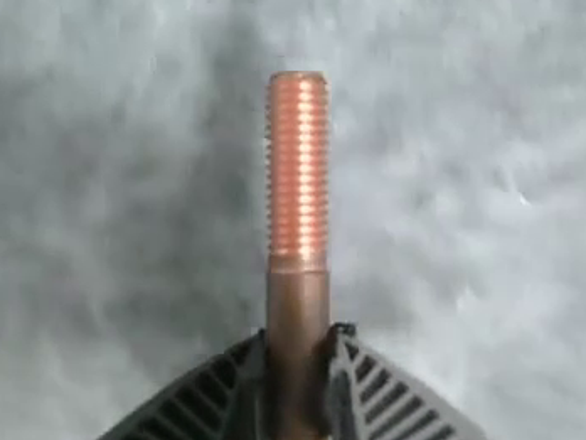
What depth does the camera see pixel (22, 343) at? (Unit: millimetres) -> 143
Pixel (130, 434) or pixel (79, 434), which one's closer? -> pixel (130, 434)
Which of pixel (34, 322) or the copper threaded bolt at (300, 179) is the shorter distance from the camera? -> copper threaded bolt at (300, 179)
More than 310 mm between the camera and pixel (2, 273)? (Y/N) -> N
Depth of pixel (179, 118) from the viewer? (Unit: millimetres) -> 135
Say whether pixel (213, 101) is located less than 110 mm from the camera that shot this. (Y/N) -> N
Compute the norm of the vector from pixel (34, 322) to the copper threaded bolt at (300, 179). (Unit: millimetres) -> 60
